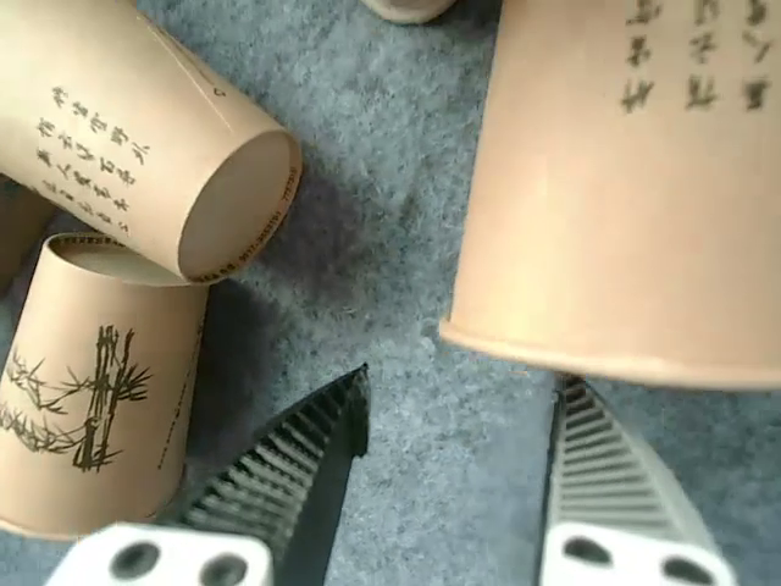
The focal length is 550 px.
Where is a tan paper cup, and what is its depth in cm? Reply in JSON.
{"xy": [120, 127], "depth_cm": 14.0}
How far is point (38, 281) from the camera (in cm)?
17.4
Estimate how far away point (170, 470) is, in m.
0.20
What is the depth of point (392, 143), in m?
0.17
